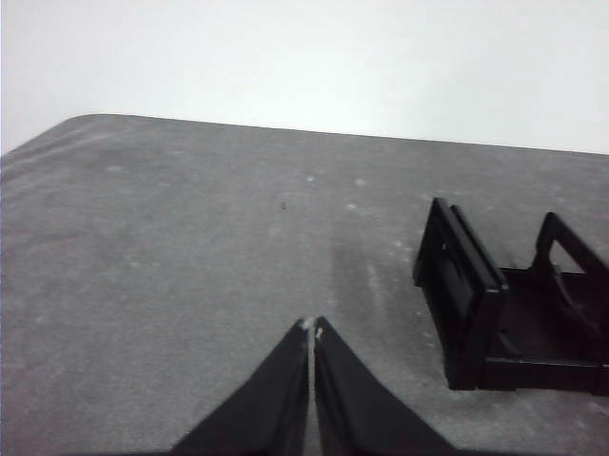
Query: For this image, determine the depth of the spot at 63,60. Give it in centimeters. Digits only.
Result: 64.4
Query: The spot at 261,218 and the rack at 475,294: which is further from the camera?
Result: spot at 261,218
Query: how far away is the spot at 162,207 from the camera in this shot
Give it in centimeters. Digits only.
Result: 44.3
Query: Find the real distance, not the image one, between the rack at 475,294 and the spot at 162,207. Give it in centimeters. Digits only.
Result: 32.0
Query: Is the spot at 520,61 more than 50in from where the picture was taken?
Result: no
